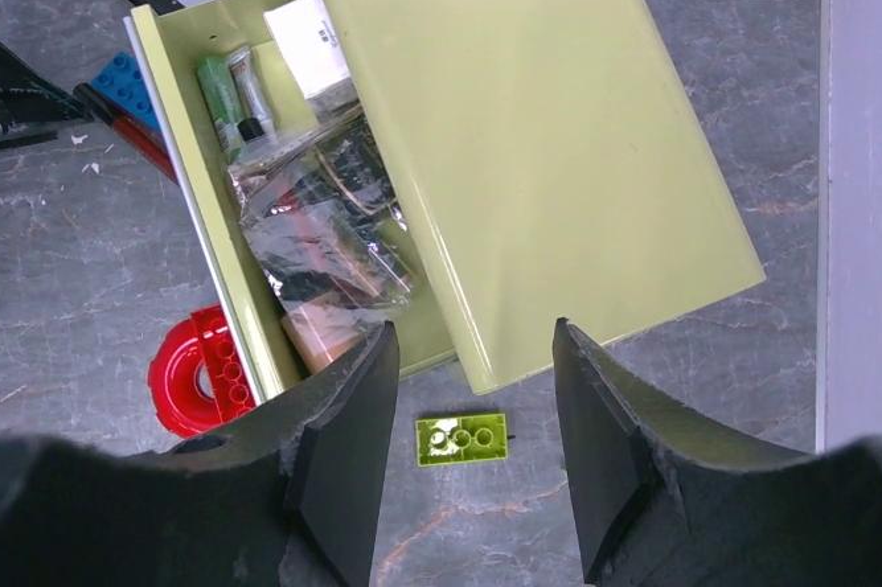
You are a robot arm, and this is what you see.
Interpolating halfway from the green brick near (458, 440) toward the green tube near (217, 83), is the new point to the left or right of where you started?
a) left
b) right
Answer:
a
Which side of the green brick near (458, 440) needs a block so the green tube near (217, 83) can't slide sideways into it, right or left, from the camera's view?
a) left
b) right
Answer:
a
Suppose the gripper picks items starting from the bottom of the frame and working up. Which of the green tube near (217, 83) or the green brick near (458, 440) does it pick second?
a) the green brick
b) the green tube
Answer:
b
